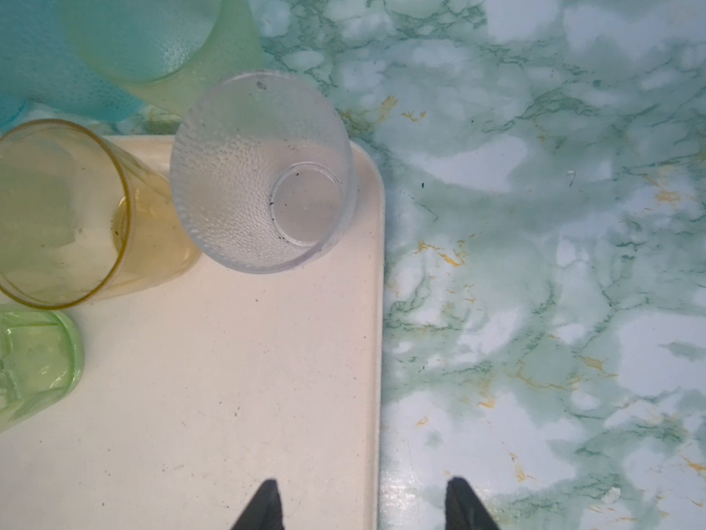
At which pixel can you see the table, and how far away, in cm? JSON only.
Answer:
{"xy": [614, 303], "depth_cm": 21.1}

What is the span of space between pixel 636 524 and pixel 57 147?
0.35m

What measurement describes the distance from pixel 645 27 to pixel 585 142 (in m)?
0.07

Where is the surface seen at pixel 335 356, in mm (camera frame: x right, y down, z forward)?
(-9, 51, 224)

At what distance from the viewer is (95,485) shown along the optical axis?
241 mm

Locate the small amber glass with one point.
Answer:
(50, 214)

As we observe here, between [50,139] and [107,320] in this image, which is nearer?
[50,139]

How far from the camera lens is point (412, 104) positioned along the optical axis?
226 mm

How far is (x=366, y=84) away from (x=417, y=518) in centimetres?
24.0

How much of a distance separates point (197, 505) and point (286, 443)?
6.8 cm

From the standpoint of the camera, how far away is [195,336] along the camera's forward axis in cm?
23.5

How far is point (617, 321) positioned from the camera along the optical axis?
21.1 centimetres

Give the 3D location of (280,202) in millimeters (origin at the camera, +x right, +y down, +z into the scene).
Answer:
(-41, -34, 226)

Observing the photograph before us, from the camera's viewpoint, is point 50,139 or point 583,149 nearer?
point 50,139

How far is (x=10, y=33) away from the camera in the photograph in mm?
158

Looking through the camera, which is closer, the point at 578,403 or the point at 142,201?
the point at 142,201

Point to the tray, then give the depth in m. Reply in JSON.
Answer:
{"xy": [168, 422], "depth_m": 0.236}

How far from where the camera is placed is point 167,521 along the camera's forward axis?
23.5 centimetres

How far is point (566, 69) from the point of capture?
217 millimetres

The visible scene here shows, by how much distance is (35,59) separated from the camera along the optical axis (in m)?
0.17
